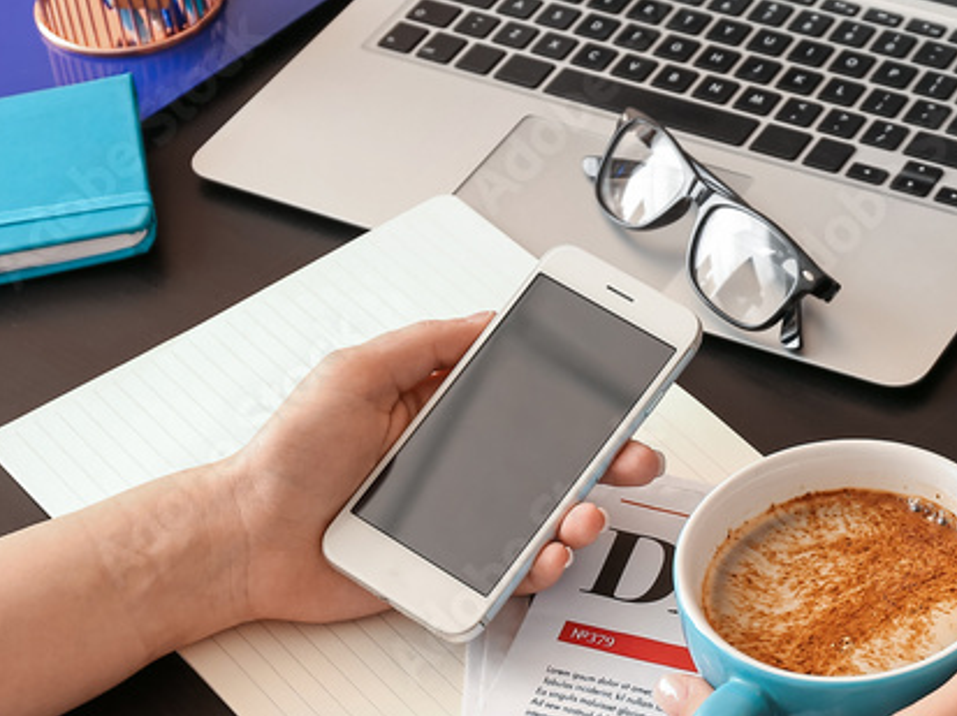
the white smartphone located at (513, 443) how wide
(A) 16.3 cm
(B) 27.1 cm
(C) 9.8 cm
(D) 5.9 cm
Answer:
D
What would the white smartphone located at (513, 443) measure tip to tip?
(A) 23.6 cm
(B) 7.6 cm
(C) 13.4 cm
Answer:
C
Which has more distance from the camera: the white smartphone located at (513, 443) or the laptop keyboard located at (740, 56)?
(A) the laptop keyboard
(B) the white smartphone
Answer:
A
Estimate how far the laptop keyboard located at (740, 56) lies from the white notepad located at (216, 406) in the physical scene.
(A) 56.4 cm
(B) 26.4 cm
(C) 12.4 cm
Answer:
B
